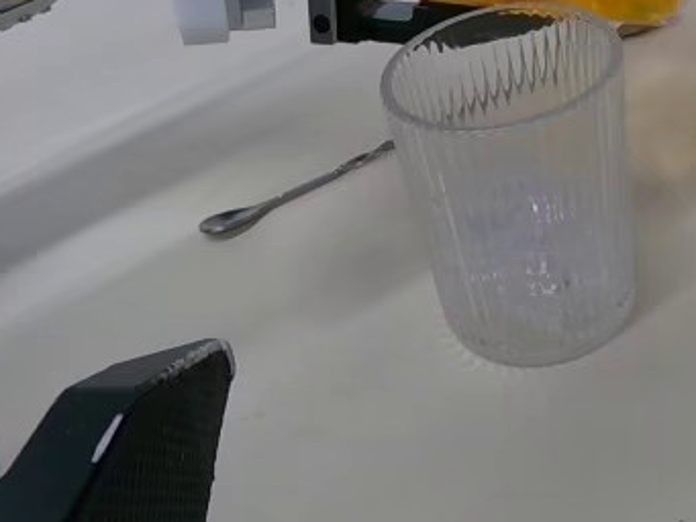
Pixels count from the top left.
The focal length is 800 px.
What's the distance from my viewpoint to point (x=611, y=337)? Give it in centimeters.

Approx. 25 cm

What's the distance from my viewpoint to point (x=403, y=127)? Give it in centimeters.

Approx. 21 cm

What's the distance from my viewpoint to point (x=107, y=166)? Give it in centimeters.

Approx. 42 cm

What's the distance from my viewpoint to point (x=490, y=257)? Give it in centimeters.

Approx. 22 cm

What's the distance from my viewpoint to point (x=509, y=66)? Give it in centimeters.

Approx. 24 cm

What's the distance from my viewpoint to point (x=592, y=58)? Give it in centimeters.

Approx. 23 cm

